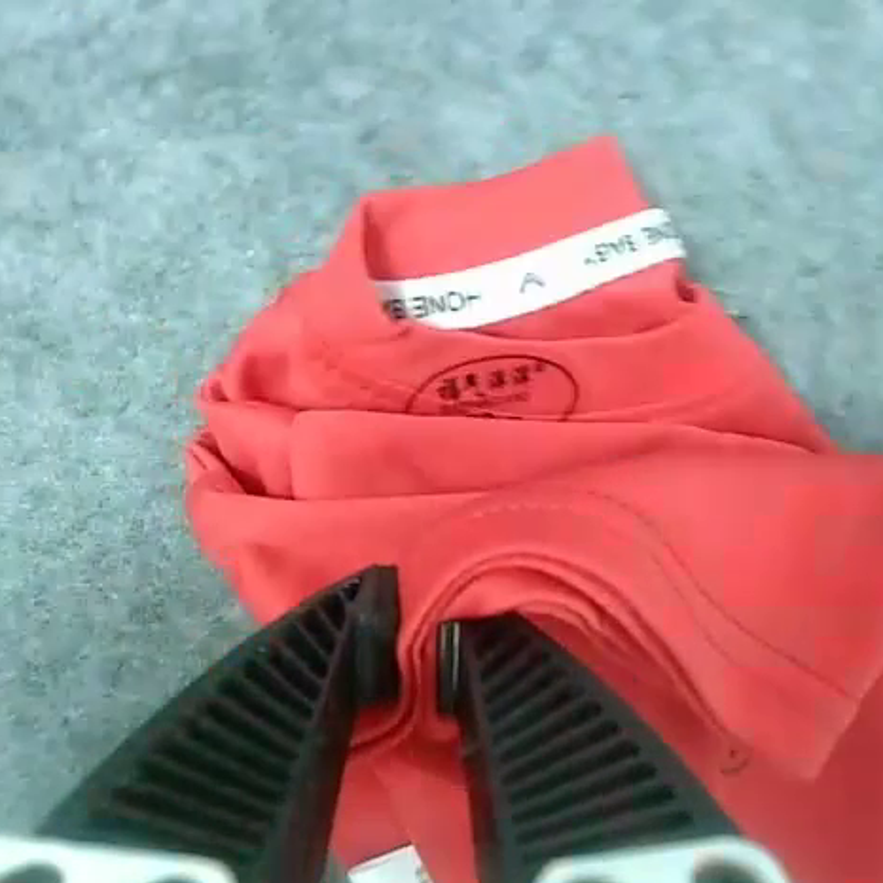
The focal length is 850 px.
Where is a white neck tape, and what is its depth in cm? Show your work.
Location: (527, 285)
Edge pixels: (391, 314), (677, 236)
Span in the image = √((677 - 391)² + (314 - 236)²) = 296 px
True span ≈ 5.5 cm
Depth = focal length × true span / span in the image = 850 × 5.5 / 296 = 15.8 cm
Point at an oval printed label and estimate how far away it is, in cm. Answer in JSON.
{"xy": [493, 389], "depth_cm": 15.0}
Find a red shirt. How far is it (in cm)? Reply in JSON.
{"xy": [603, 476], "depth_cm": 13.6}
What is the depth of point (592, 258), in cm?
15.4
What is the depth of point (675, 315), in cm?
15.2
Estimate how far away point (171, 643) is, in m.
0.18
